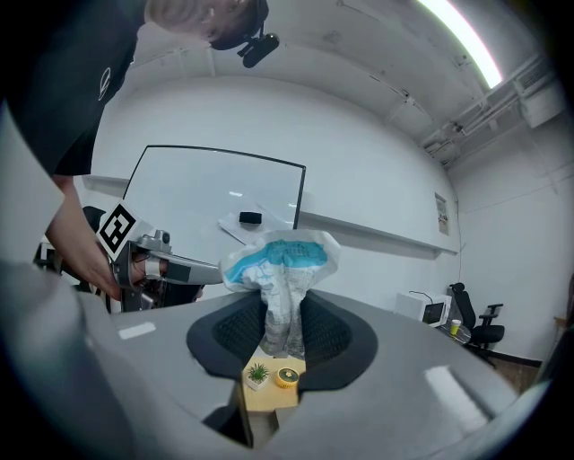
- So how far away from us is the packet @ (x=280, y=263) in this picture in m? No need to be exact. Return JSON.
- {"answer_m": 0.10}
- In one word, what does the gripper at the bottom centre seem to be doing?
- Holding
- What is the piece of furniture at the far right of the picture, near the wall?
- A black office chair
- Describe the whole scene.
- A gripper with black fingers holds a crumpled white and blue item, with a small plant and a round yellow object visible below it. A person in a dark shirt wearing something on their head leans in from the left, with a hand on a device that has a black-and-white square marker. Behind them is a white-walled room with a whiteboard, a bright ceiling light and an office chair.
